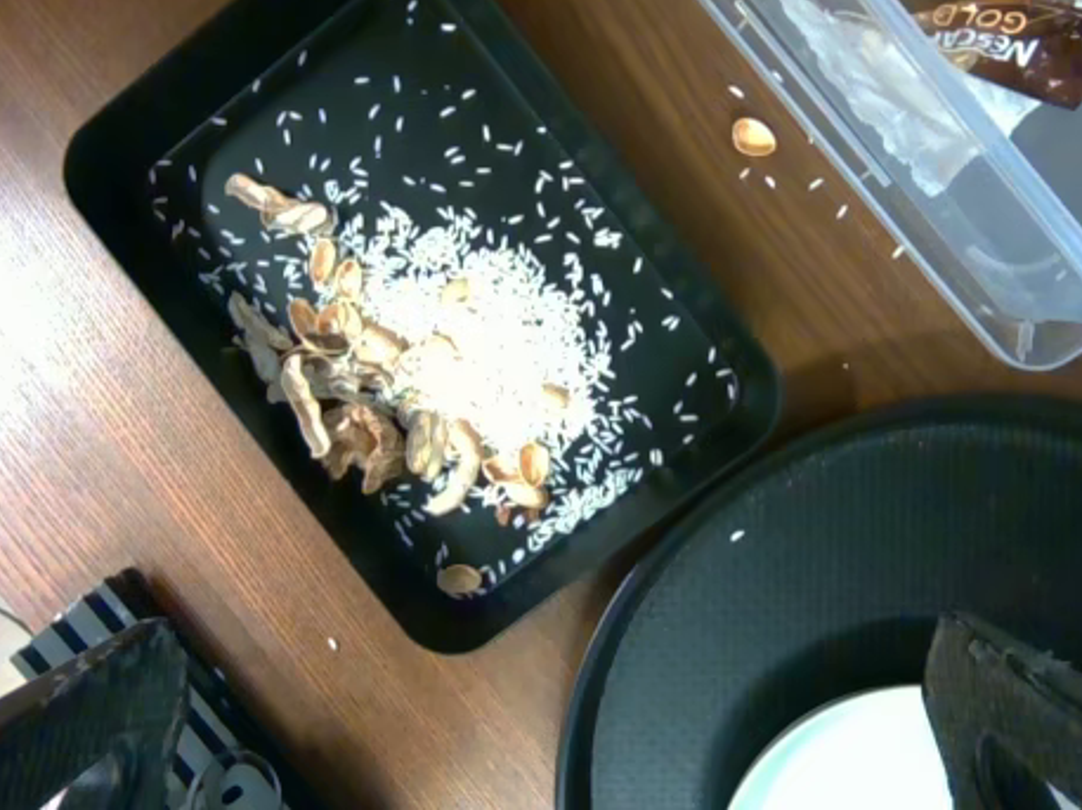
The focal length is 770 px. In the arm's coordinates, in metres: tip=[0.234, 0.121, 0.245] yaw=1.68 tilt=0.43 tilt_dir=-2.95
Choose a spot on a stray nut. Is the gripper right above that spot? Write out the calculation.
Stray nut: pixel (752, 133)
Spot straight below the gripper: (579, 443)
Error right in the picture: about 0.076 m
Error up in the picture: about 0.140 m
Picture right, in the arm's axes = (cos(yaw), sin(yaw)) = (cos(1.68), sin(1.68)) = (-0.109, 0.994)
Picture up, in the arm's axes = (-sin(yaw), cos(yaw)) = (-0.994, -0.109)
Move = error right * picture right + error up * picture up = 0.076 * (-0.109, 0.994) + 0.140 * (-0.994, -0.109) = (-0.147, 0.060) m
Target = tip + move = (0.234, 0.121) + (-0.147, 0.060) = (0.087, 0.181) m
Length of the move = sqrt((-0.147)^2 + 0.060^2) = 0.159 m
Lined up (within 0.02 m)? 0.159 >= 0.02, so no
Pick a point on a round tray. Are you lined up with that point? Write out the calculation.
Round tray: pixel (1014, 511)
Spot straight below the gripper: (579, 443)
Error right in the picture: about 0.197 m
Error up in the picture: about -0.029 m
Picture right, in the arm's axes = (cos(yaw), sin(yaw)) = (cos(1.68), sin(1.68)) = (-0.109, 0.994)
Picture up, in the arm's axes = (-sin(yaw), cos(yaw)) = (-0.994, -0.109)
Move = error right * picture right + error up * picture up = 0.197 * (-0.109, 0.994) + (-0.029) * (-0.994, -0.109) = (0.007, 0.199) m
Target = tip + move = (0.234, 0.121) + (0.007, 0.199) = (0.241, 0.320) m
Length of the move = sqrt(0.007^2 + 0.199^2) = 0.199 m
Lined up (within 0.02 m)? 0.199 >= 0.02, so no
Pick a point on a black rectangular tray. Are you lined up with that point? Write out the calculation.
Black rectangular tray: pixel (305, 46)
Spot straight below the gripper: (579, 443)
Error right in the picture: about -0.126 m
Error up in the picture: about 0.178 m
Picture right, in the arm's axes = (cos(yaw), sin(yaw)) = (cos(1.68), sin(1.68)) = (-0.109, 0.994)
Picture up, in the arm's axes = (-sin(yaw), cos(yaw)) = (-0.994, -0.109)
Move = error right * picture right + error up * picture up = -0.126 * (-0.109, 0.994) + 0.178 * (-0.994, -0.109) = (-0.163, -0.145) m
Target = tip + move = (0.234, 0.121) + (-0.163, -0.145) = (0.071, -0.024) m
Length of the move = sqrt((-0.163)^2 + (-0.145)^2) = 0.218 m
Lined up (within 0.02 m)? 0.218 >= 0.02, so no
